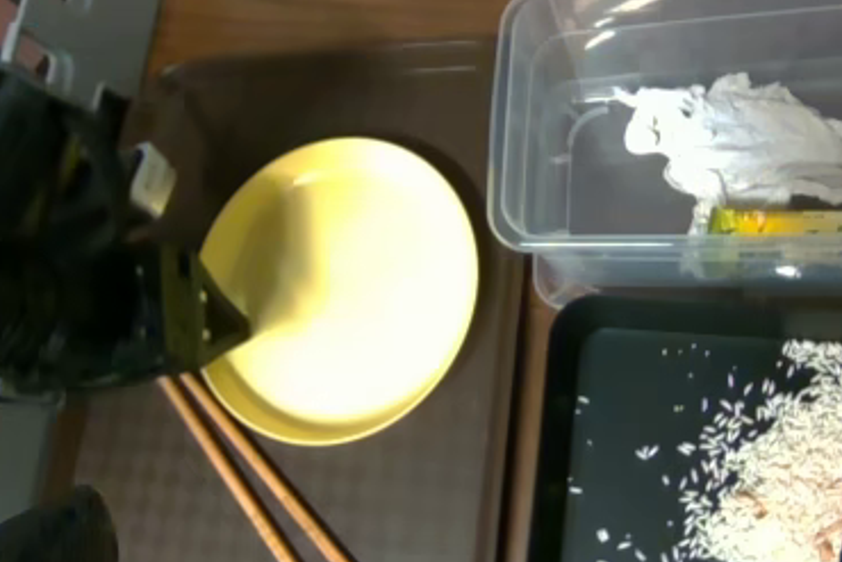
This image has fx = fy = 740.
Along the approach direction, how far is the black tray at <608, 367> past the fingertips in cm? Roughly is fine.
27
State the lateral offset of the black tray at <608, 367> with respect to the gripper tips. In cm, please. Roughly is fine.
right by 7
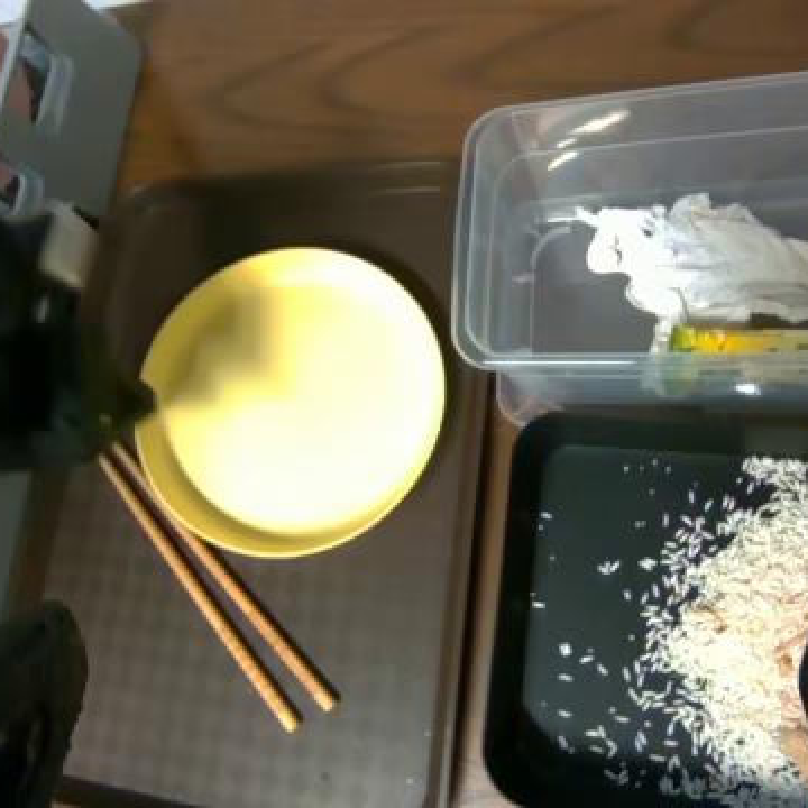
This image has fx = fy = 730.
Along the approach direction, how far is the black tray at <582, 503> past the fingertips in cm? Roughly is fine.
26
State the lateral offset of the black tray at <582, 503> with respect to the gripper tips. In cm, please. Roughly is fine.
right by 8
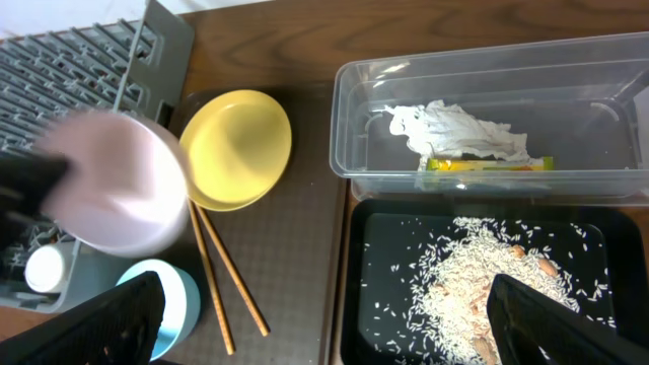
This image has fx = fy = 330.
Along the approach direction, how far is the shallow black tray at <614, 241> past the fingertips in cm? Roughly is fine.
20
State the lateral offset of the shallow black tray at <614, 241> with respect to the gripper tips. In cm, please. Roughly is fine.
right by 29
